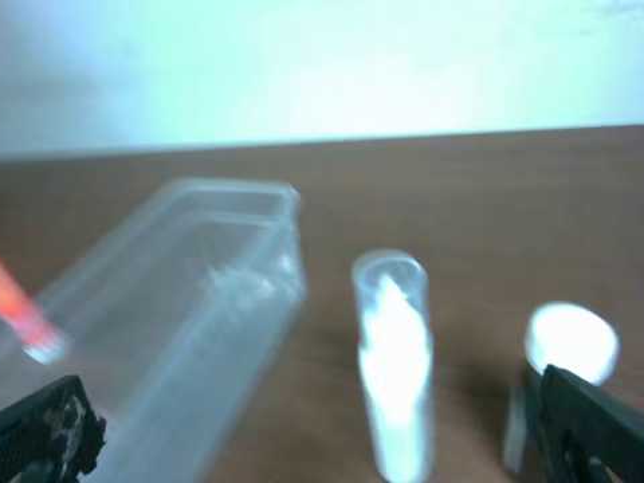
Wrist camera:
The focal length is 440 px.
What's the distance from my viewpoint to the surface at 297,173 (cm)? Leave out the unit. 59.7
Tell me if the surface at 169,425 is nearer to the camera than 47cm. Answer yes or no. yes
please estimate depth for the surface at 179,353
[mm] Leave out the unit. 238
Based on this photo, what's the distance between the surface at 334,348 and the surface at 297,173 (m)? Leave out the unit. 0.311
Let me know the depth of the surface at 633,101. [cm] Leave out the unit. 52.7
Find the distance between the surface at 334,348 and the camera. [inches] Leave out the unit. 13.6
